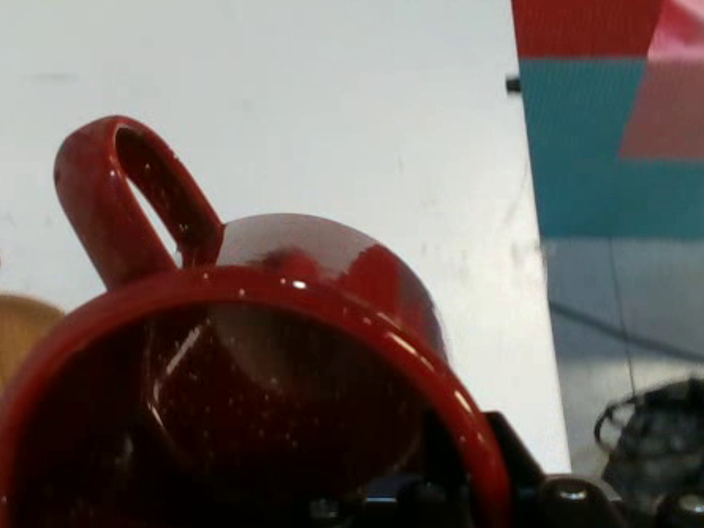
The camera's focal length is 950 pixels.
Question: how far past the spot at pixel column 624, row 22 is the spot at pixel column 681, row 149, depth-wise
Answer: 13.8 centimetres

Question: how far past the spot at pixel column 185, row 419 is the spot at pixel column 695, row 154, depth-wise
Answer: 82.1 centimetres

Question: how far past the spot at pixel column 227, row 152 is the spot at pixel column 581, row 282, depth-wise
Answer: 56.6 centimetres

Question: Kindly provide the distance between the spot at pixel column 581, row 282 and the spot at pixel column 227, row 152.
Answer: 67.0 centimetres

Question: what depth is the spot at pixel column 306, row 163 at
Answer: 58.0 centimetres

